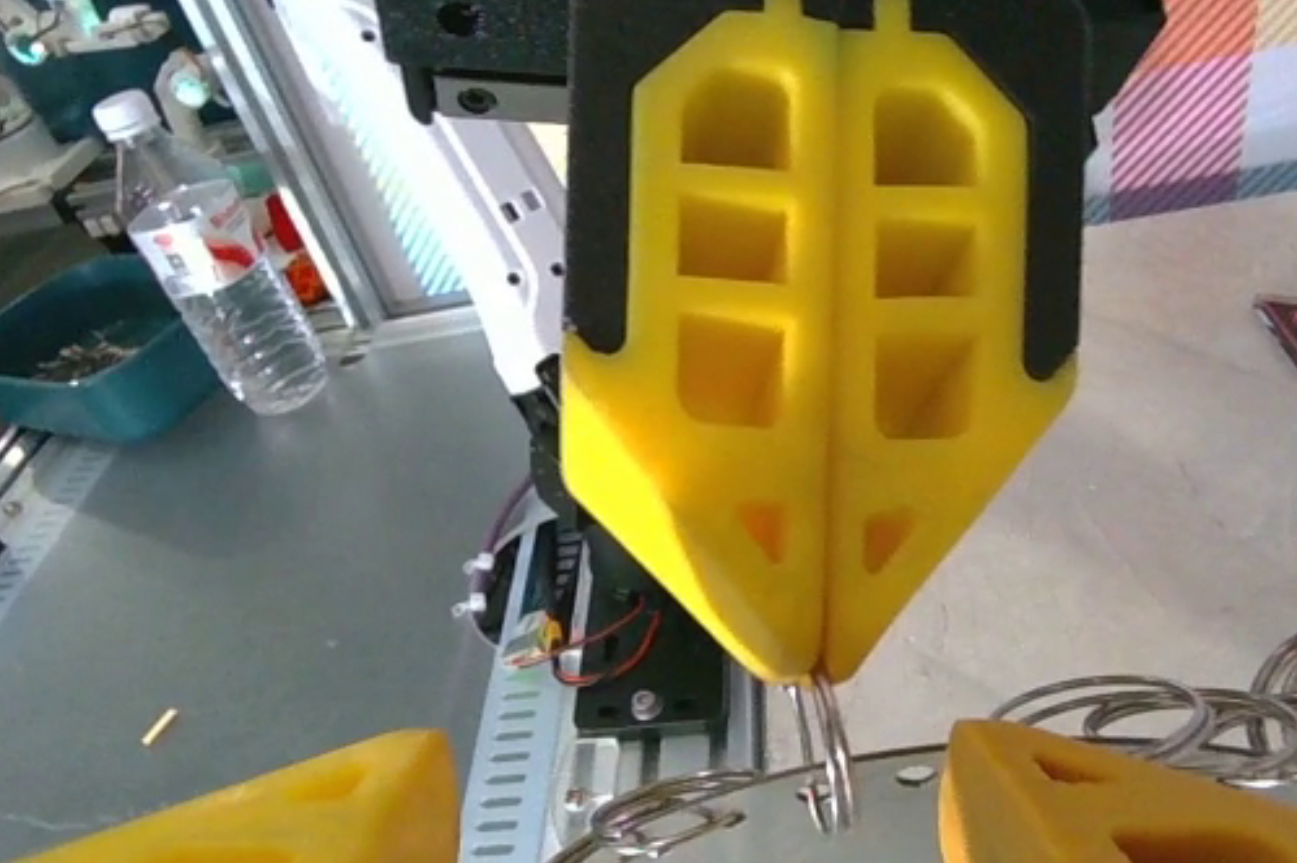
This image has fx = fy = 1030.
Side to side, the width of the white label at <204, 253> is about 6.5 cm.
